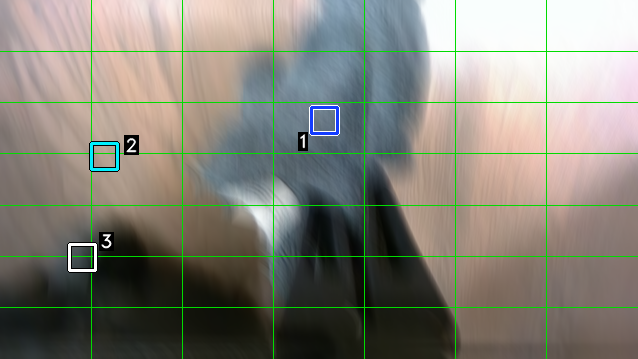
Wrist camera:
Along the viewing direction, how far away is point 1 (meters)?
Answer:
Approx. 0.109 meters.
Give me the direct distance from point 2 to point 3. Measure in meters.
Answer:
Approx. 0.142 meters.
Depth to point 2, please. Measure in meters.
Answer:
Approx. 0.451 meters.
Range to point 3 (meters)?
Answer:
Approx. 0.436 meters.
